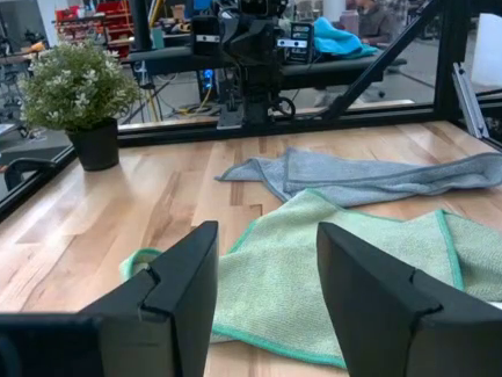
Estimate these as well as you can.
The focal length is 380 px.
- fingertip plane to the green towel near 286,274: 19.4 cm.
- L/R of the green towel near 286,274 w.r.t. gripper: Right.
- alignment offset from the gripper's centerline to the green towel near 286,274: 3.7 cm right, 14.9 cm down.
